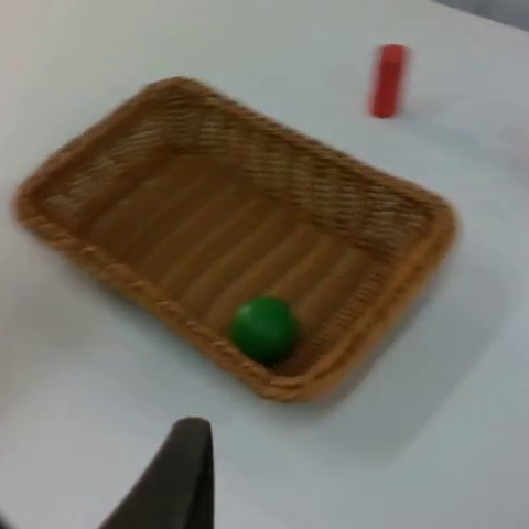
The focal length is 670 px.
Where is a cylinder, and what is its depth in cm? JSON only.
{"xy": [388, 81], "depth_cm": 61.0}
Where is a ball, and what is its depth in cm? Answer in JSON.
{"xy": [263, 326], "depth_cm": 44.3}
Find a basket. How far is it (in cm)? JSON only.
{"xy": [179, 87], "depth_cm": 57.9}
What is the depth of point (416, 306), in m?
0.491
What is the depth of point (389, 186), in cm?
48.1
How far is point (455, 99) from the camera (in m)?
0.655
